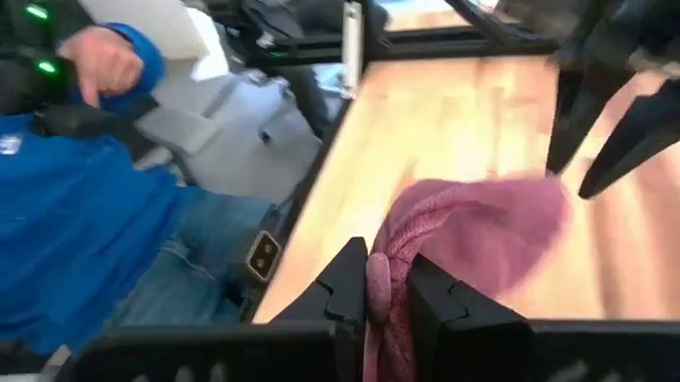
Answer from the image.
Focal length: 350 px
please estimate depth for pixel <34, 270>
(Unit: cm)
53.4
So is pixel <197, 142> further from the camera than 40 cm, would you say?
Yes.
How far from pixel <630, 190> is pixel <231, 35>, in cm?
69.8
Estimate the real-world distance between pixel <197, 142> and pixel <421, 63>. (Unit: cm)
47.7
Say whether pixel <447, 201> is located less than 20 cm from the camera that shot this.
Yes.
Estimate the distance between the camera and pixel <421, 63>. (Unit: cm)
59.1
Which is the more faraway one, pixel <91, 307> or pixel <231, 35>?
pixel <231, 35>
Let me know whether pixel <630, 190> is farther from the camera than 20 cm.
Yes.
